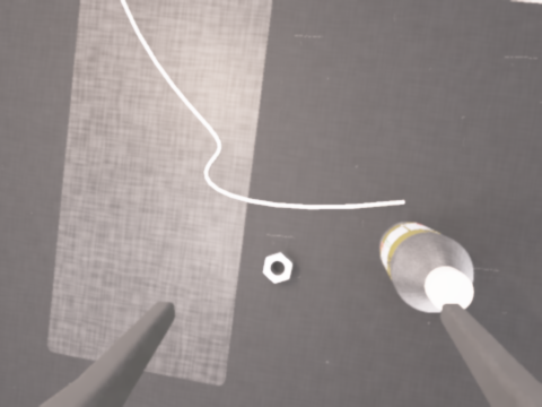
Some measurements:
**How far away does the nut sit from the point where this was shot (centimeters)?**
42

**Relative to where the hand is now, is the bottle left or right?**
right

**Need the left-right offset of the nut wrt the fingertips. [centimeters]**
4 left

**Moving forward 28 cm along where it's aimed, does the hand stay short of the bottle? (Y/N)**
N

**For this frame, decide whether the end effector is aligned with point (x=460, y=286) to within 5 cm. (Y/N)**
N

